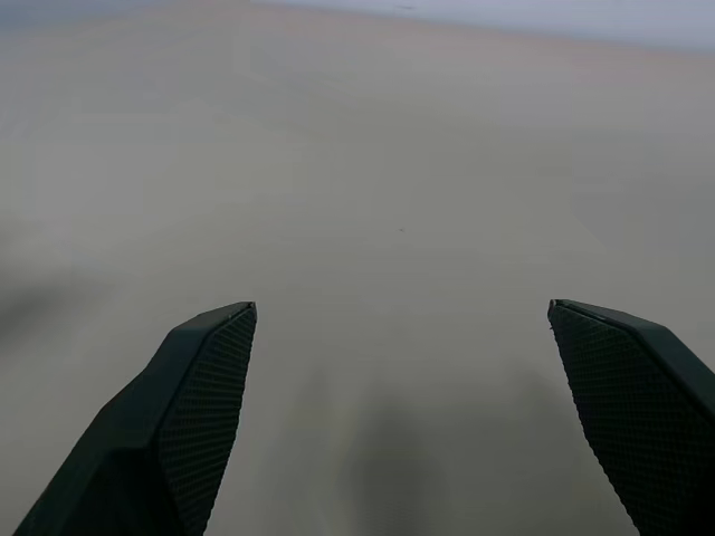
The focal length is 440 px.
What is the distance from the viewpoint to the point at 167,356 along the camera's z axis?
7.0cm

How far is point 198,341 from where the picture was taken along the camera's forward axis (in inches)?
2.89

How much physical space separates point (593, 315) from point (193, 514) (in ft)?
0.261

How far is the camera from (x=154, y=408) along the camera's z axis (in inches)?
2.39

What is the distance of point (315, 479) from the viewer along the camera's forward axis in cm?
12.2

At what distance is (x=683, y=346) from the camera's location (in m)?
0.071

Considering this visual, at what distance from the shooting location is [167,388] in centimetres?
6.4

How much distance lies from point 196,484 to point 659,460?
0.235 feet

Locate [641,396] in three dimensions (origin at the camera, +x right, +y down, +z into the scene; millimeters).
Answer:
(47, 21, 71)

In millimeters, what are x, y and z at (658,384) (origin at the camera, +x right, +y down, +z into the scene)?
(47, 18, 67)

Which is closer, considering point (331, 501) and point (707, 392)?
point (707, 392)

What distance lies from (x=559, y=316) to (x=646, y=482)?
0.037 metres

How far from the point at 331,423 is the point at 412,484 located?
1.15 inches

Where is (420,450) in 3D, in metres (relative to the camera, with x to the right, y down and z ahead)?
(0.020, 0.053, 0.127)

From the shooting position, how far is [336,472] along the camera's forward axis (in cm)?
12.4

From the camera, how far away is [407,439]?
13.0 centimetres

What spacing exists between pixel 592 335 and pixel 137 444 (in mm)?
80

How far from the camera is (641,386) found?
0.071m

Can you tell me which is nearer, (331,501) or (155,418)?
(155,418)

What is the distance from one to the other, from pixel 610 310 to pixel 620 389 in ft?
0.061
